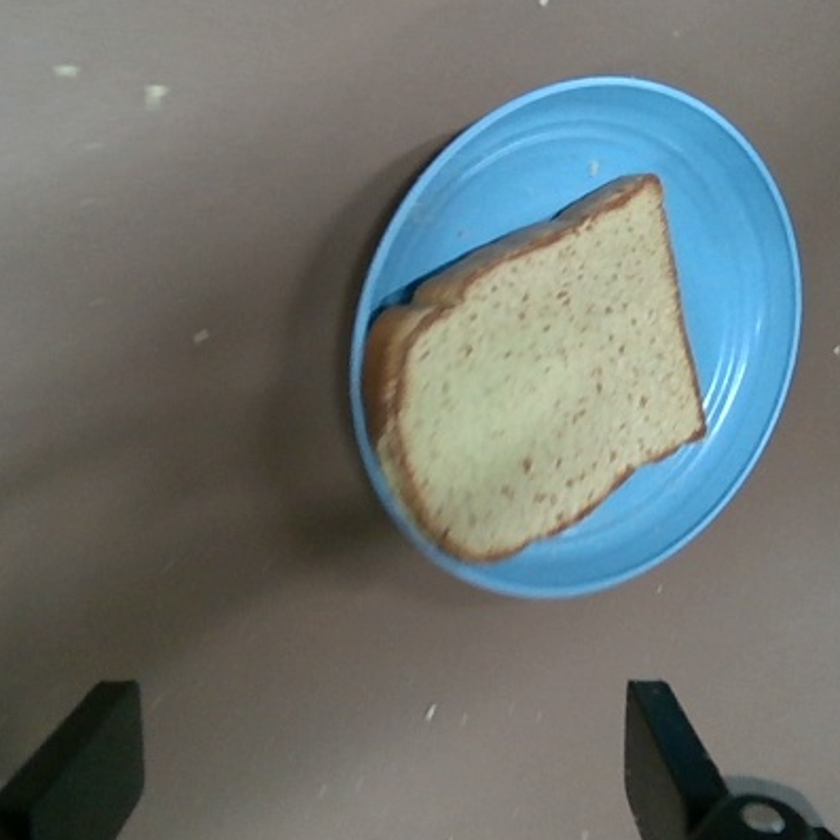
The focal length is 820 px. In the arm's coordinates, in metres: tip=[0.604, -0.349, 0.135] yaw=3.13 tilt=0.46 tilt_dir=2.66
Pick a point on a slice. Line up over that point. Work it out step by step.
Slice: pixel (532, 377)
Spot straight below the gripper: (244, 460)
Error right in the picture ≈ 0.097 m
Error up in the picture ≈ 0.026 m
Picture right, in the arm's axes = (cos(yaw), sin(yaw)) = (cos(3.13), sin(3.13)) = (-1.000, 0.012)
Picture up, in the arm's axes = (-sin(yaw), cos(yaw)) = (-0.012, -1.000)
Move = error right * picture right + error up * picture up = 0.097 * (-1.000, 0.012) + 0.026 * (-0.012, -1.000) = (-0.097, -0.025) m
Target = tip + move = (0.604, -0.349) + (-0.097, -0.025) = (0.507, -0.374) m
Length of the move = sqrt((-0.097)^2 + (-0.025)^2) = 0.100 m
Already lined up (within 0.02 m)? 0.100 >= 0.02, so no
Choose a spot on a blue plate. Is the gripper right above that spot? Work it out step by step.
Blue plate: pixel (580, 134)
Spot straight below the gripper: (244, 460)
Error right in the picture ≈ 0.133 m
Error up in the picture ≈ 0.109 m
Picture right, in the arm's axes = (cos(yaw), sin(yaw)) = (cos(3.13), sin(3.13)) = (-1.000, 0.012)
Picture up, in the arm's axes = (-sin(yaw), cos(yaw)) = (-0.012, -1.000)
Move = error right * picture right + error up * picture up = 0.133 * (-1.000, 0.012) + 0.109 * (-0.012, -1.000) = (-0.134, -0.107) m
Target = tip + move = (0.604, -0.349) + (-0.134, -0.107) = (0.470, -0.456) m
Length of the move = sqrt((-0.134)^2 + (-0.107)^2) = 0.171 m
Lined up (within 0.02 m)? 0.171 >= 0.02, so no
